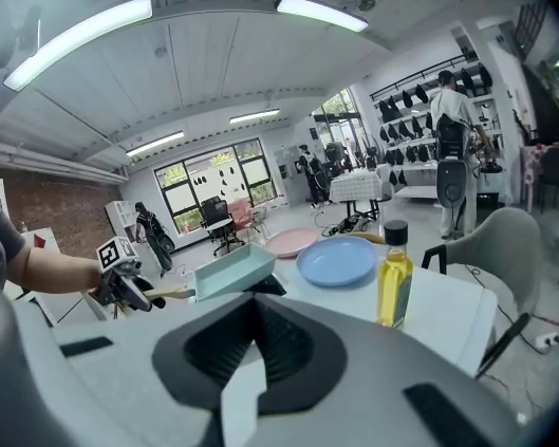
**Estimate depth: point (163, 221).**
Approximately 391.4 centimetres.

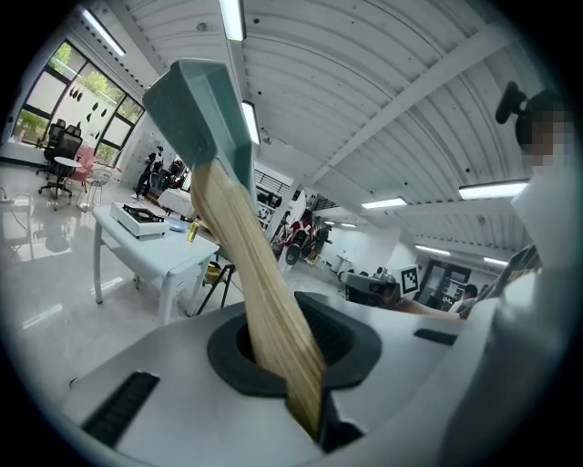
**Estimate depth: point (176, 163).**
Approximately 481.1 centimetres.

